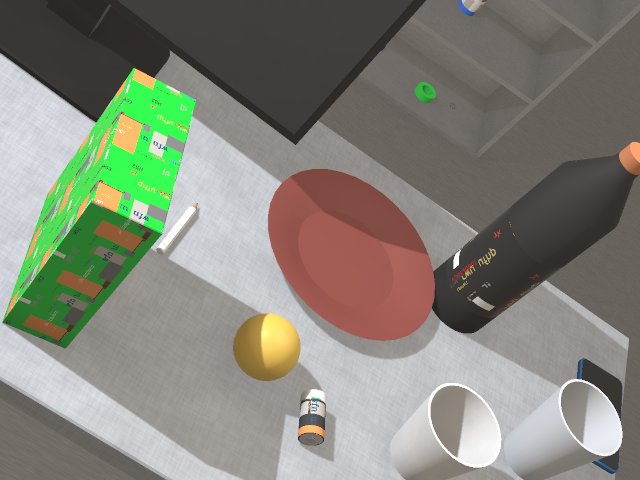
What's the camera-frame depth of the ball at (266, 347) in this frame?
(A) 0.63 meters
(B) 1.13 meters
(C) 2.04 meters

B

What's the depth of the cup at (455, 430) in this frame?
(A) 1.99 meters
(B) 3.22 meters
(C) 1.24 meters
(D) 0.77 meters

C

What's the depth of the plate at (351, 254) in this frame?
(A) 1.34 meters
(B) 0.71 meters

A

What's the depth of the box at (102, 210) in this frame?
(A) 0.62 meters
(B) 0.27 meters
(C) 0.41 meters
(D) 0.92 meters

D

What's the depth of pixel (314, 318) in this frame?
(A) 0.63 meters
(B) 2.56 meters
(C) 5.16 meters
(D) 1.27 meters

D

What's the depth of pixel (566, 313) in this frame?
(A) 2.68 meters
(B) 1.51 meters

B

